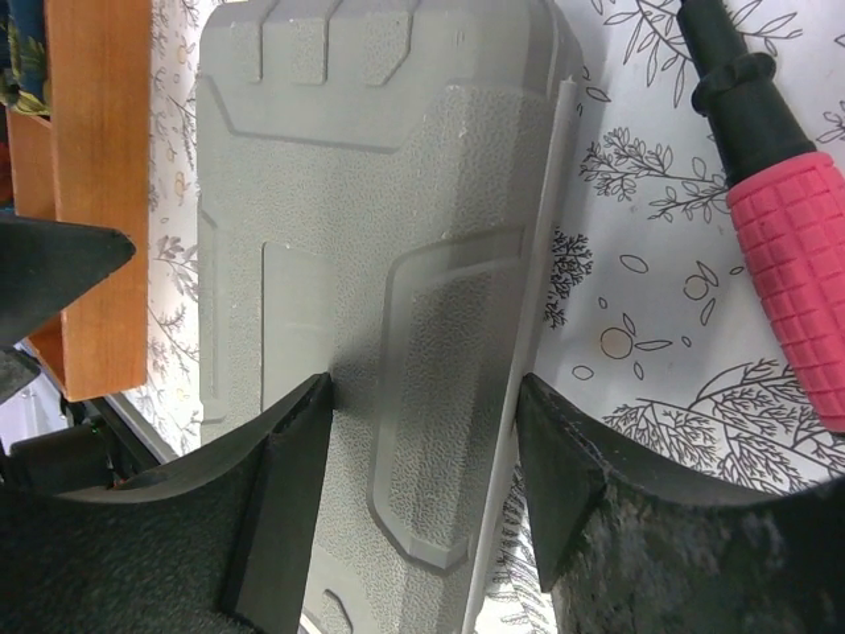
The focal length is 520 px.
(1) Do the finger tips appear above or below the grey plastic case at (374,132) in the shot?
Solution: Below
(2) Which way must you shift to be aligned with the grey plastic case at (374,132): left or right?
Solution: Left
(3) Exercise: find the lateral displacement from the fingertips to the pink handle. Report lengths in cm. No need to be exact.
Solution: Right: 7 cm
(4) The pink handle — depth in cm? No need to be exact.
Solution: About 10 cm
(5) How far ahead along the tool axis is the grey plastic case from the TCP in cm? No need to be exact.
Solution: About 3 cm
